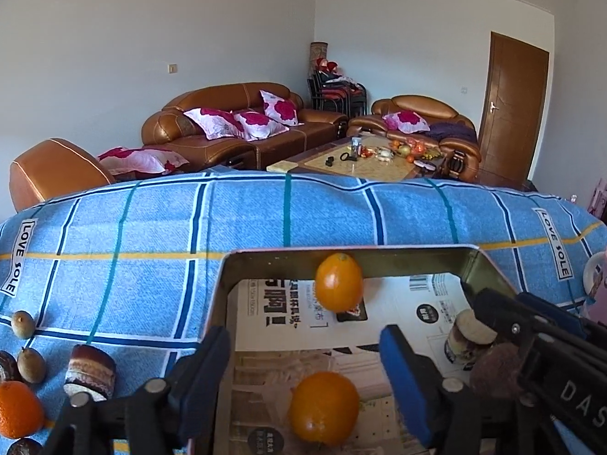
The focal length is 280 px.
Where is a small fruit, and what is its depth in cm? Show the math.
Position in the image: (338, 282)
Opposite edges: (339, 253), (339, 312)
Span in pixels = 312 − 253 = 59 px
Real span ≈ 3.9 cm
Distance = focal length × real span / span in pixels = 280 × 3.9 / 59 = 18.5 cm
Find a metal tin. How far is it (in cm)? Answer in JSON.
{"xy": [466, 261], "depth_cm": 20.8}
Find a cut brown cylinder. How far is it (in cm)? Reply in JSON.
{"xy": [91, 369], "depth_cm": 12.0}
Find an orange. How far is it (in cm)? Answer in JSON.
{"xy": [323, 410], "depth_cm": 11.4}
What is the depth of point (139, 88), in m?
1.733
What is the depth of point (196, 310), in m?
0.198
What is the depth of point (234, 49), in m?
2.371
